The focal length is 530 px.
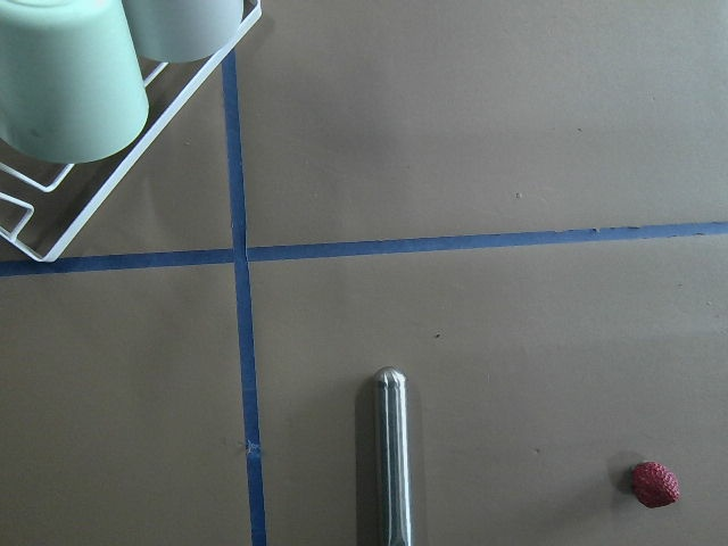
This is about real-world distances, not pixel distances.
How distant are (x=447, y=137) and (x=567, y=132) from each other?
0.094 metres

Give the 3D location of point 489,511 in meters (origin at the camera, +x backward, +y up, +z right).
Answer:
(-0.386, -0.172, 0.091)

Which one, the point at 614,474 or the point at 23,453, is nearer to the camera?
the point at 23,453

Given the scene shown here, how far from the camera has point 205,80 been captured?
1.197 ft

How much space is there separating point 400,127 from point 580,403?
0.804 ft

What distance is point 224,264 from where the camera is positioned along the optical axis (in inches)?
14.35

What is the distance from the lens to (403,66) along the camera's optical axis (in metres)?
0.385

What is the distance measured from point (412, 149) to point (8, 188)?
27.2cm

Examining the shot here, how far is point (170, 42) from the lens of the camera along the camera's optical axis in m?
0.268

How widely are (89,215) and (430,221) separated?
0.233m

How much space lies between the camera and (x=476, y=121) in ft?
1.285

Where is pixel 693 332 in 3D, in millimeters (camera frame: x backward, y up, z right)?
(-412, -44, 257)

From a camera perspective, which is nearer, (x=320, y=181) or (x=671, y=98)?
(x=320, y=181)

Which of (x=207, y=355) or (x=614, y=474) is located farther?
(x=614, y=474)

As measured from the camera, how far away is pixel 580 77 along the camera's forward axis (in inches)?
15.90

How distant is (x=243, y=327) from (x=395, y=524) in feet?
0.558

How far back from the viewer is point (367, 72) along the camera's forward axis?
381mm

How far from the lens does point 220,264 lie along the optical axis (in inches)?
14.33

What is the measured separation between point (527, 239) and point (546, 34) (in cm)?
15.7

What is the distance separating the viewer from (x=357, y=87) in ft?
1.246

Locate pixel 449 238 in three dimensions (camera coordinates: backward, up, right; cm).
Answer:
(-38.7, 2.8, 6.2)
